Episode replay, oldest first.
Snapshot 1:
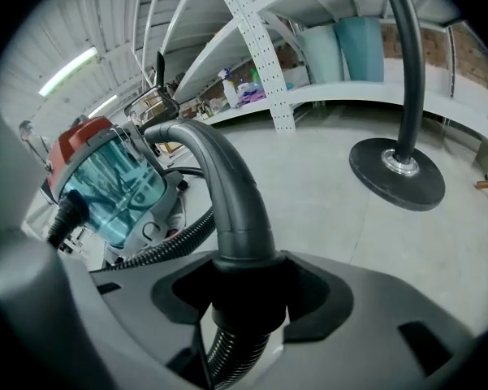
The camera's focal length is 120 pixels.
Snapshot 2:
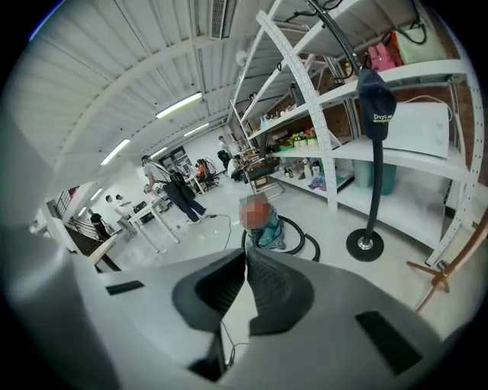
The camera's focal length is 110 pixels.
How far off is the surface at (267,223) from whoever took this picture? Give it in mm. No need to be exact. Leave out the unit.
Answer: 868
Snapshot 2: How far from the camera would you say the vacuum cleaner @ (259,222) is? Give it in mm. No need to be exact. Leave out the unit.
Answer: 844
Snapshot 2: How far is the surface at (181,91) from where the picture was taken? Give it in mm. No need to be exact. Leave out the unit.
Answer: 2158
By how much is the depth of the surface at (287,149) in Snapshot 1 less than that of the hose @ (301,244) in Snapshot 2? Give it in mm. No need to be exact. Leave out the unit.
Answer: 368
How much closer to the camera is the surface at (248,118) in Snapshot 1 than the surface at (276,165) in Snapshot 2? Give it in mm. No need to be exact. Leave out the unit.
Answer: 1141
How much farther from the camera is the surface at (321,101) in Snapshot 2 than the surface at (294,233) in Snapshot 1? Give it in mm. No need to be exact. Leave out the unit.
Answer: 379
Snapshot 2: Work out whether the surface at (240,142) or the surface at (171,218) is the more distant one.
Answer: surface at (240,142)
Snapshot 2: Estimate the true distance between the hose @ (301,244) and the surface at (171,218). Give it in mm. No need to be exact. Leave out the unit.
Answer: 3749
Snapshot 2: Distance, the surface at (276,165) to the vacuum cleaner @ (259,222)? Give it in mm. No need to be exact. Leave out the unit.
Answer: 1785
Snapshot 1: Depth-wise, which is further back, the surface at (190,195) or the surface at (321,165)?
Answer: surface at (190,195)
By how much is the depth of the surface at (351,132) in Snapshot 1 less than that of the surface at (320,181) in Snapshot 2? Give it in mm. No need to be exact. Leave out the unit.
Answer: 795
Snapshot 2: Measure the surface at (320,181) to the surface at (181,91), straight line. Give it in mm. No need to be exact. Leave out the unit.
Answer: 3581
